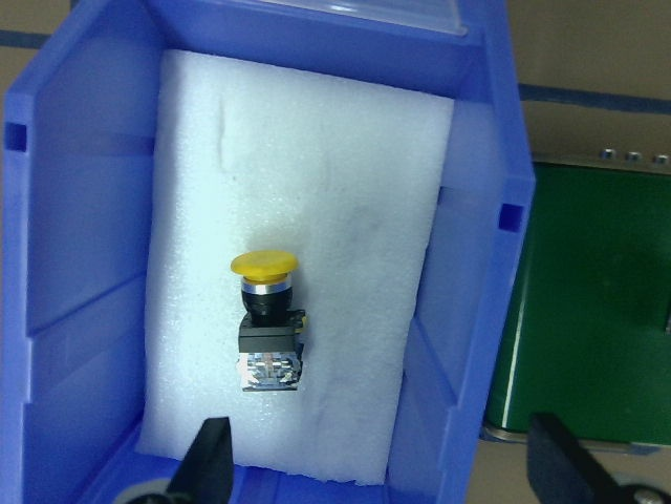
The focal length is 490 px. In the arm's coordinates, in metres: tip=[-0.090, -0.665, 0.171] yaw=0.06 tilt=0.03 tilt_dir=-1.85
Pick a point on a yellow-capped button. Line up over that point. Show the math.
Yellow-capped button: pixel (259, 265)
Spot straight below the gripper: (362, 313)
Gap right in the image ≈ -0.057 m
Gap up in the image ≈ 0.036 m
Image right, in the arm's axes = (cos(yaw), sin(yaw)) = (cos(0.06), sin(0.06)) = (0.998, 0.060)
Image up, in the arm's axes = (-sin(yaw), cos(yaw)) = (-0.060, 0.998)
Move = gap right × image right + gap up × image up = -0.057 × (0.998, 0.060) + 0.036 × (-0.060, 0.998) = (-0.059, 0.033) m
New position = tip + move = (-0.090, -0.665) + (-0.059, 0.033) = (-0.149, -0.632) m
Length of the move = √((-0.059)² + 0.033²) = 0.068 m
Lined up to begin with (within 0.02 m)? 0.068 ≥ 0.02, so no
